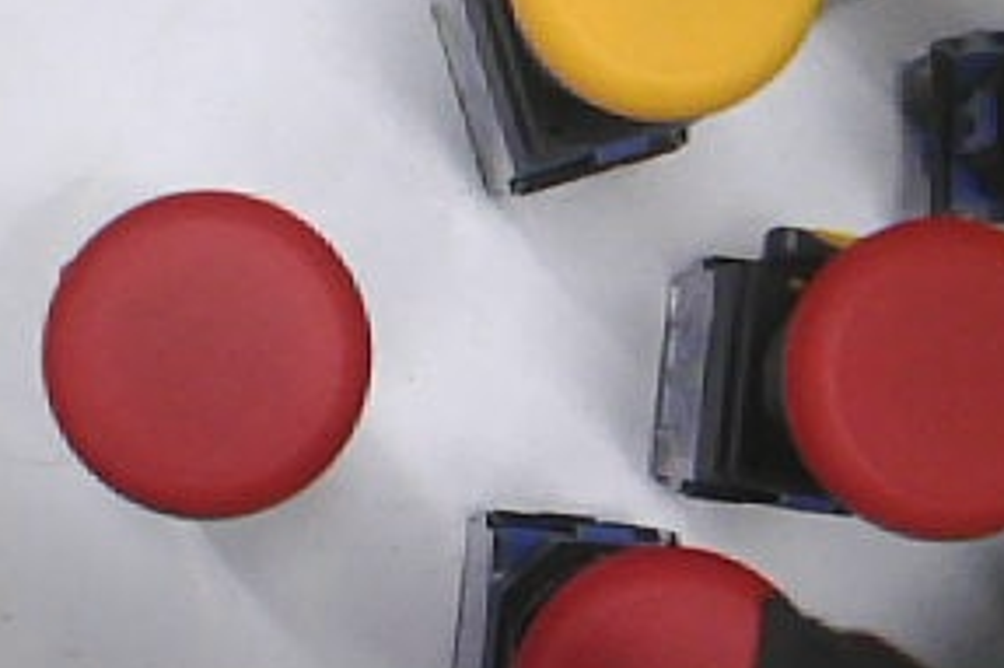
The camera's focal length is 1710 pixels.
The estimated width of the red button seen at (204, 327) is 4cm.
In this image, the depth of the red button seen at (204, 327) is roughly 20cm.
